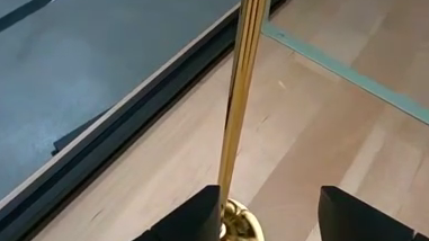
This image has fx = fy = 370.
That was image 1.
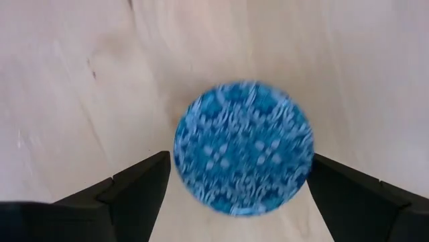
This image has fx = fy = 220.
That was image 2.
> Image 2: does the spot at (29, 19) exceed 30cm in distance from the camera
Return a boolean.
false
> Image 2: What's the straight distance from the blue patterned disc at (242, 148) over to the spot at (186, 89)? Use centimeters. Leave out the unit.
5.7
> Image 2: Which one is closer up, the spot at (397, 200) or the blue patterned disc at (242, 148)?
spot at (397, 200)
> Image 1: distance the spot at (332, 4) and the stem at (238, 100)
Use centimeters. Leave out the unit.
33.9
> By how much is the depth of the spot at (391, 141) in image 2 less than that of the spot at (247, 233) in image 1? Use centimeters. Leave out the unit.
11.2
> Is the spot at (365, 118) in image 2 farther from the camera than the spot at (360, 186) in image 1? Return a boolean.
false
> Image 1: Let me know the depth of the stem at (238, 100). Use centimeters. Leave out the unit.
11.3
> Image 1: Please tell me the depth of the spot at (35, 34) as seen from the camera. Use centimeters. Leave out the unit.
153.5
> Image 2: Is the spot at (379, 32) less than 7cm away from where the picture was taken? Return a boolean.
false
